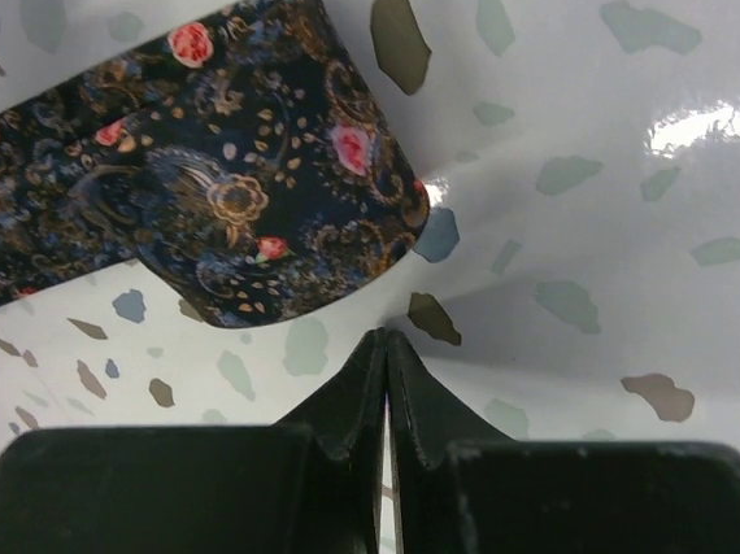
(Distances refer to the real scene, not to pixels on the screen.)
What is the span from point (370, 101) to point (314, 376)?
104mm

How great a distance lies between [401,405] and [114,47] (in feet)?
0.396

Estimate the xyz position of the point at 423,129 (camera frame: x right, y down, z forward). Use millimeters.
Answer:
(13, -34, 118)

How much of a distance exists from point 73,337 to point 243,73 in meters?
0.178

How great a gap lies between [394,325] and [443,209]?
4.0cm

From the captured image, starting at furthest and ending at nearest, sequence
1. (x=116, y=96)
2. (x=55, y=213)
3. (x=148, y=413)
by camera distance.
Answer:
1. (x=148, y=413)
2. (x=55, y=213)
3. (x=116, y=96)

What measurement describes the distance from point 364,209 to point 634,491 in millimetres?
68

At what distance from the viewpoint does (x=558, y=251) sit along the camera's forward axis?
0.396ft

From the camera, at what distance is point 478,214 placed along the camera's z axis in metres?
0.124

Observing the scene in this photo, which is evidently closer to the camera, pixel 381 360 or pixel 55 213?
pixel 381 360

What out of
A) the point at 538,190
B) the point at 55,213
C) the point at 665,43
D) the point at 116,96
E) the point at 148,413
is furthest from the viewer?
the point at 148,413

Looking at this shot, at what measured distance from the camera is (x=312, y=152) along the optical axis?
0.085 meters

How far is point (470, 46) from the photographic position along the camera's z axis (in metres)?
0.106

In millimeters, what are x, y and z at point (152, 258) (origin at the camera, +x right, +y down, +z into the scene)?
(-45, -4, 106)

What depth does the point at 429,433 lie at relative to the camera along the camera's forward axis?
0.245ft

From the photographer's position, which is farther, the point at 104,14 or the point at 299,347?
the point at 299,347

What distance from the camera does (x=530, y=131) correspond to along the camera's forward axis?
0.360ft

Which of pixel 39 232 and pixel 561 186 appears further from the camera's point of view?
pixel 39 232

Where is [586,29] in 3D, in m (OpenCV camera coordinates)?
(0.042, -0.048, 0.097)

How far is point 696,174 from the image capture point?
10.2 cm

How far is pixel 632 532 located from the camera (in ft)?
0.096

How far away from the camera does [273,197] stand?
87 millimetres

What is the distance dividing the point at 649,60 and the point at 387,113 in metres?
0.055
